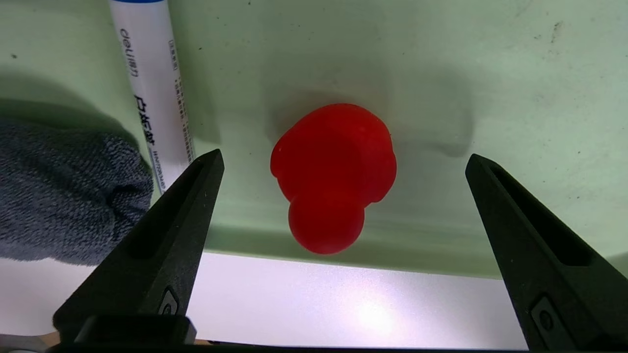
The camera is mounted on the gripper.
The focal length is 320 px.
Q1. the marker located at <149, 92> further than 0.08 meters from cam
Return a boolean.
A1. true

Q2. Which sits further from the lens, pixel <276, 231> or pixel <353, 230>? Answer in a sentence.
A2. Between pixel <353, 230> and pixel <276, 231>, the object deeper in the scene is pixel <276, 231>.

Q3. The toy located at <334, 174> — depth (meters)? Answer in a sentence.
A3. Looking through the camera, the toy located at <334, 174> is about 0.104 meters away.

